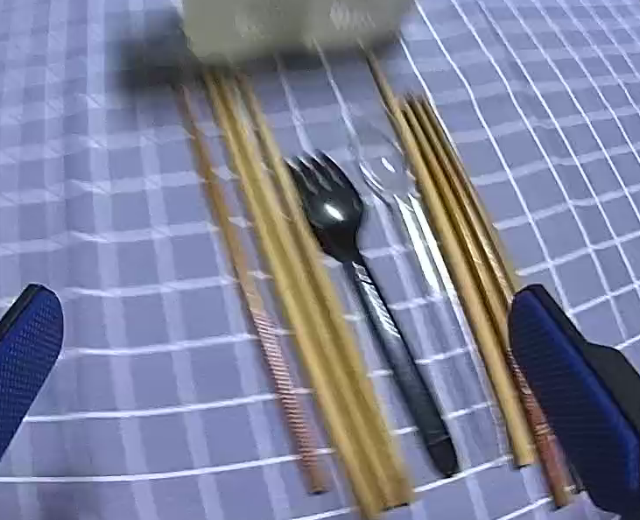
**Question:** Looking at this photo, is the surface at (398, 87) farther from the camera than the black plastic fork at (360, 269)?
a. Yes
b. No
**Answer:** a

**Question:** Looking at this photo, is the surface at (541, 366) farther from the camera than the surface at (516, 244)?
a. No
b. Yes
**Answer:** a

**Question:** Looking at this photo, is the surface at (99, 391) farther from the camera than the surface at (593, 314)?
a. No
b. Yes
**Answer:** a

